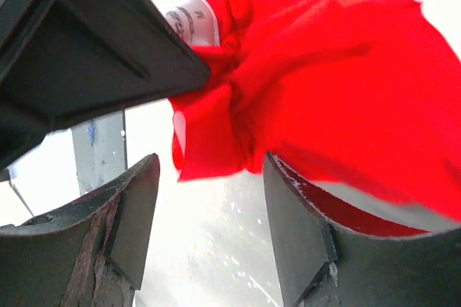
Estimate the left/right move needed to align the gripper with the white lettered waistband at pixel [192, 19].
left 0.3 inches
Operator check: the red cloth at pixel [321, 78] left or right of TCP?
right
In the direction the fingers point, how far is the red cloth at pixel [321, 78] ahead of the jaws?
0.4 inches
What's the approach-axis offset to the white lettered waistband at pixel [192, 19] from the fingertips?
1.9 inches
